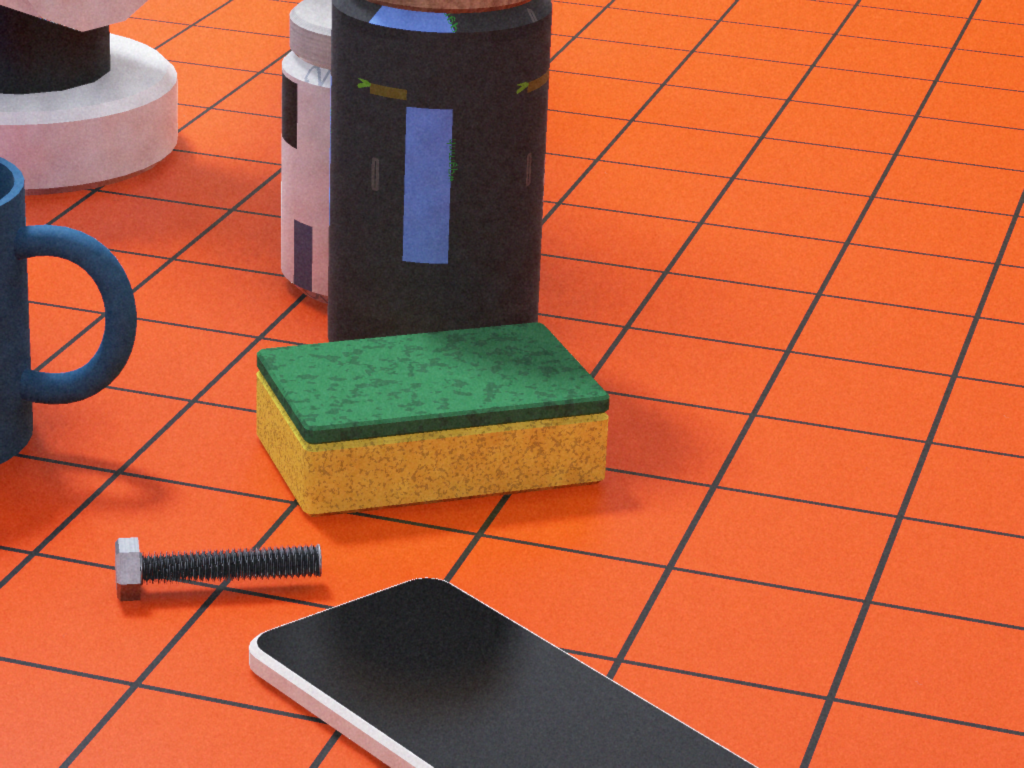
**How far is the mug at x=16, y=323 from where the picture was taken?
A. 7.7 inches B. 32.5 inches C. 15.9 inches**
B

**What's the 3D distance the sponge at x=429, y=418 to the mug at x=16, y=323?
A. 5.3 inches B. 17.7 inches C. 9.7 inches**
A

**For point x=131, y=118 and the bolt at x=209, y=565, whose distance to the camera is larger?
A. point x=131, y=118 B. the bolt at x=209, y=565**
A

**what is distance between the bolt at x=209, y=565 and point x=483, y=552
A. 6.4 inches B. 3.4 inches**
B

